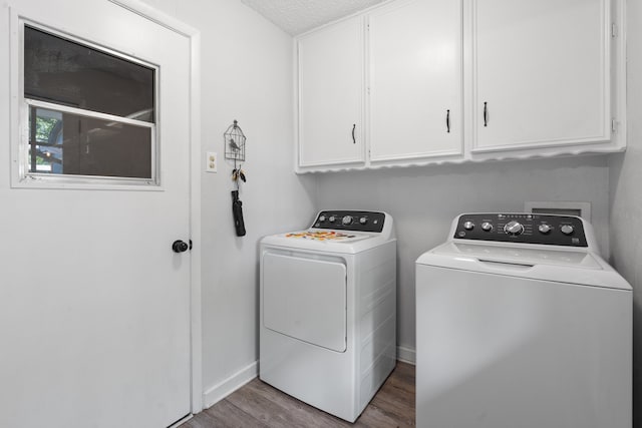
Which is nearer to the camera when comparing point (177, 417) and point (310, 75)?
point (177, 417)

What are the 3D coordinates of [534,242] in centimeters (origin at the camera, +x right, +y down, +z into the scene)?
(104, 14, 144)

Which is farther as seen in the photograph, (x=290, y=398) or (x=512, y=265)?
(x=290, y=398)

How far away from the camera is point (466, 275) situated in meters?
1.16

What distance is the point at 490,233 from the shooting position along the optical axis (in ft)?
5.12

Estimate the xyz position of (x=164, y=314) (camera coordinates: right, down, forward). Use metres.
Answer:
(-0.77, 0.49, 1.46)

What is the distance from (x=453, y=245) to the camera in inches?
60.2

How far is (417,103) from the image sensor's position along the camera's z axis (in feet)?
5.57

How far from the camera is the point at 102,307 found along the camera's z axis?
49.2 inches

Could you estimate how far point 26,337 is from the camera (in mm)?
1069

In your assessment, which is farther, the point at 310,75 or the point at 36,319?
the point at 310,75

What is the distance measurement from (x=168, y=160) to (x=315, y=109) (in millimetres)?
1078

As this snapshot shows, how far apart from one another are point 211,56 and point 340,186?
1.26 meters

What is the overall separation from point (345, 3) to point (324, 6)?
13cm

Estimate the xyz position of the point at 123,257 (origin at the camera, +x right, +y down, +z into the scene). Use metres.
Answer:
(-0.88, 0.19, 1.31)

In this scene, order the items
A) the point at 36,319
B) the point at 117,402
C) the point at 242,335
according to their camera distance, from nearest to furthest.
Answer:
1. the point at 36,319
2. the point at 117,402
3. the point at 242,335

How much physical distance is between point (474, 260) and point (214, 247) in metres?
1.32

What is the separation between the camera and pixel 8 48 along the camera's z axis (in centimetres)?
101

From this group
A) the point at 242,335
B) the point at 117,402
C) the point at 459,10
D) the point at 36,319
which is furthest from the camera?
the point at 242,335

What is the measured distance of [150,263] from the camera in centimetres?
141

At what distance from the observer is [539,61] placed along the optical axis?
1.37m

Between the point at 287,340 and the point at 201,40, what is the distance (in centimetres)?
175

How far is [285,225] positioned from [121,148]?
1124 mm
